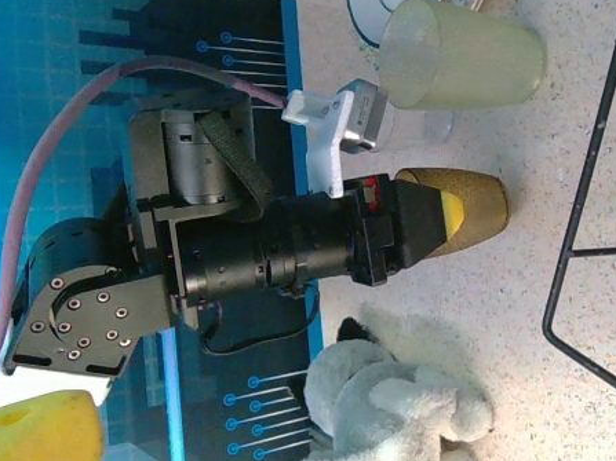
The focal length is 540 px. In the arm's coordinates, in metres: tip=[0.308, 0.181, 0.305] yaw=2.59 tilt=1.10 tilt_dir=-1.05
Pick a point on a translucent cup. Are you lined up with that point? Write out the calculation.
Translucent cup: pixel (448, 57)
Where the gripper would land if lowered straight down: right of the picture
Offset right in the picture ≈ -0.206 m
Offset up in the picture ≈ 0.137 m
Picture right, in the arm's axes = (cos(yaw), sin(yaw)) = (cos(2.59), sin(2.59)) = (-0.852, 0.524)
Picture up, in the arm's axes = (-sin(yaw), cos(yaw)) = (-0.524, -0.852)
Move = offset right * picture right + offset up * picture up = -0.206 * (-0.852, 0.524) + 0.137 * (-0.524, -0.852) = (0.104, -0.225) m
Target = tip + move = (0.308, 0.181) + (0.104, -0.225) = (0.412, -0.044) m
Length of the move = sqrt(0.104^2 + (-0.225)^2) = 0.248 m
Lined up (within 0.02 m)? 0.248 >= 0.02, so no
